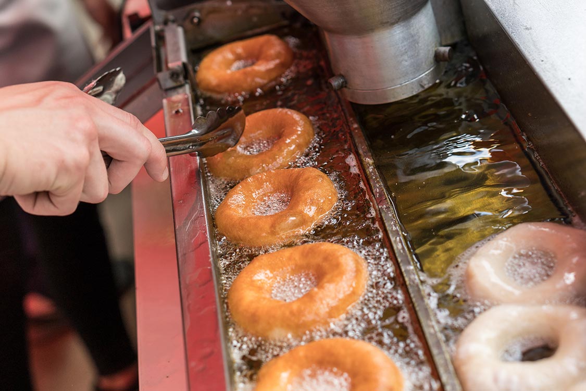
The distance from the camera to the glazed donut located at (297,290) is 573 millimetres.
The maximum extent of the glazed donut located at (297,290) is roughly 90 millimetres.
